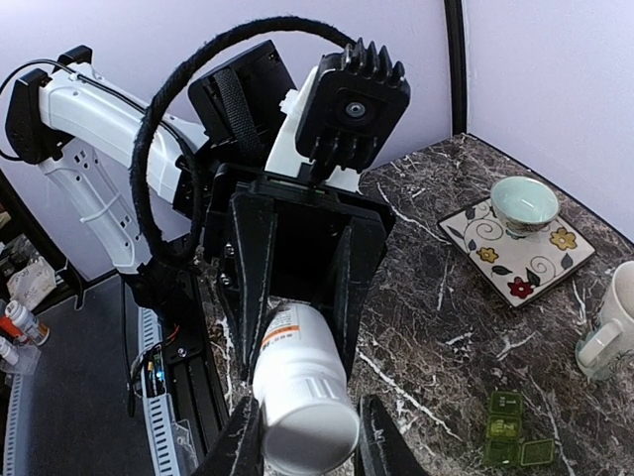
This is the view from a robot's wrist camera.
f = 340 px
what depth is the surface at (257,346) at
(A) 10.0 inches
(B) 4.7 inches
(C) 14.5 inches
(D) 6.9 inches
B
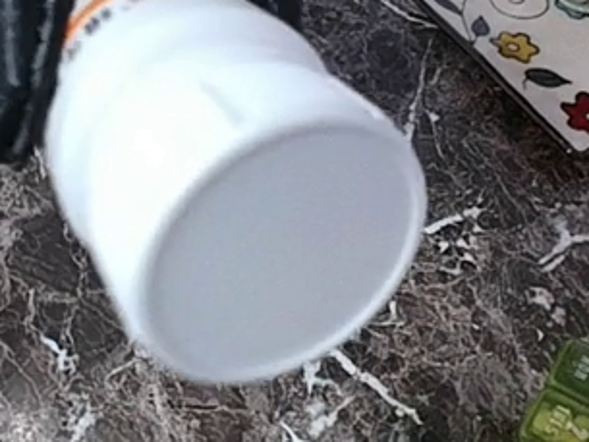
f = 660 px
what depth is the surface at (226,193) at
(A) 9.2 inches
(B) 1.9 inches
(C) 20.2 inches
(D) 4.2 inches
B
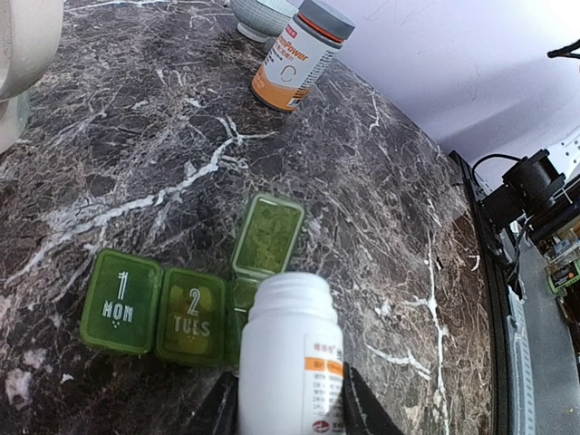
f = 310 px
what depth is the surface at (484,159) at
(A) 108.6 inches
(B) 50.1 inches
(C) 23.1 inches
C
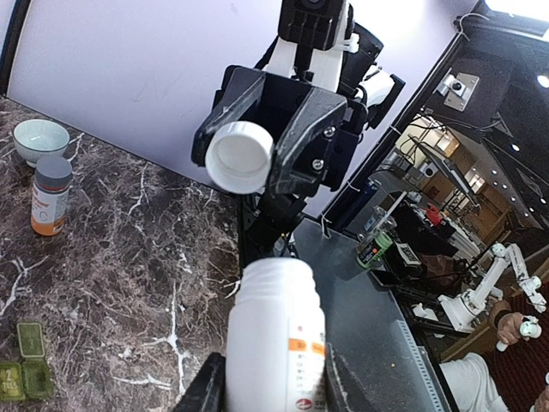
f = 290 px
what depth is the surface at (476,244) at
(A) 146.6 inches
(B) 306.3 inches
(C) 640.1 inches
A
